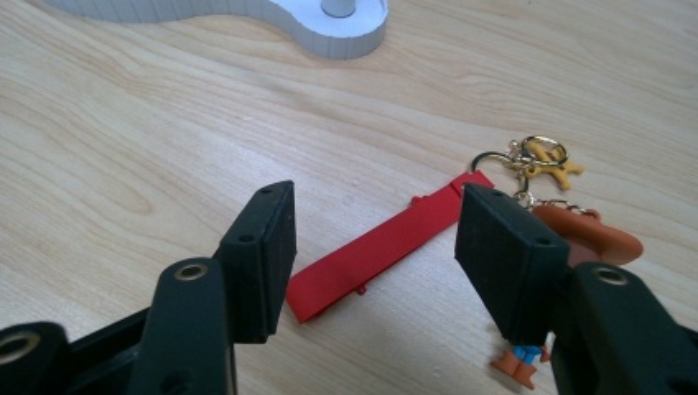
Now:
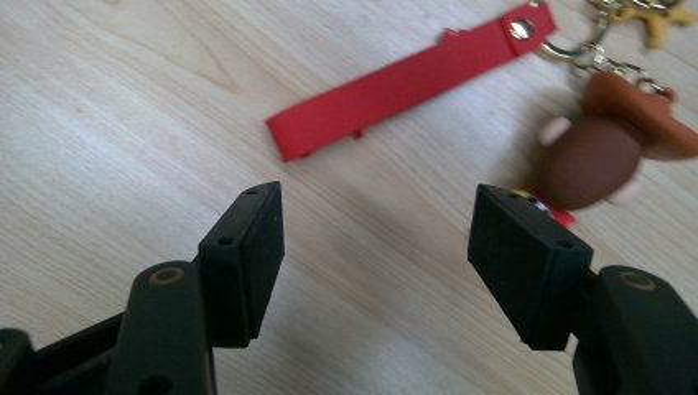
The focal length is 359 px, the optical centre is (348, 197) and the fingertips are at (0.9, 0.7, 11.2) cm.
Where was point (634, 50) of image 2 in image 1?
[553, 192]
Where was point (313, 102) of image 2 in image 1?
[319, 264]
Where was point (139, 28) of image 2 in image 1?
[165, 229]
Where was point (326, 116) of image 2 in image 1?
[333, 274]
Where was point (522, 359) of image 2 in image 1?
out of view
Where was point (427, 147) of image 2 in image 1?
[424, 293]
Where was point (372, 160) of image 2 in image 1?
[377, 314]
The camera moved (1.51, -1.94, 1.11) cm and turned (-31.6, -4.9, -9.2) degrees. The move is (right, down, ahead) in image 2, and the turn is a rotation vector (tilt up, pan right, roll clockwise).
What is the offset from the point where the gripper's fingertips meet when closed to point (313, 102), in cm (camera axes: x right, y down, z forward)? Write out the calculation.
In image 1: (319, 264)
Lens distortion: small
Corrected for the turn = (319, 264) rotated by (31.6, 4.9, 9.2) degrees = (356, 57)
Disparity in y = 57 - 102 = -45 px
Pixels from centre = 57 - 197 = -140 px
Depth = (focal length × move down - pixels from centre × move ahead) / disparity = (359 × (-1.94) - (-140) × 1.11) / (-45) = (-696.46 - (-155.4)) / (-45) = -541.06 / (-45) = 12.0 cm
Right of the camera = (x - centre x) × depth / focal length = (313 - 348) × 12.0 / 359 = -1.2 cm
Down from the camera = (y - centre y) × depth / focal length = (102 - 197) × 12.0 / 359 = -3.2 cm
Offset = (right, down, depth) - fingertips = (-1.2, -3.2, 12.0) - (0.9, 0.7, 11.2) = (-2.1, -3.9, 0.8) cm
Would the fingertips close on that exact spot? no
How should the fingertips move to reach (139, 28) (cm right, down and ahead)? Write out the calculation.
In image 1: (165, 229)
Lens distortion: small
Corrected for the turn = (165, 229) rotated by (31.6, 4.9, 9.2) degrees = (195, -10)
Disparity in x = 195 - 139 = 56 px
Pixels from centre = 195 - 348 = -153 px
Depth = (focal length × move right - pixels from centre × move ahead) / disparity = (359 × 1.51 - (-153) × 1.11) / 56 = (542.09 - (-169.83)) / 56 = 711.92 / 56 = 12.7 cm
Right of the camera = (x - centre x) × depth / focal length = (139 - 348) × 12.7 / 359 = -7.4 cm
Down from the camera = (y - centre y) × depth / focal length = (28 - 197) × 12.7 / 359 = -6.0 cm
Offset = (right, down, depth) - fingertips = (-7.4, -6.0, 12.7) - (0.9, 0.7, 11.2) = (-8.3, -6.7, 1.5) cm
Would the fingertips close on that exact spot? no
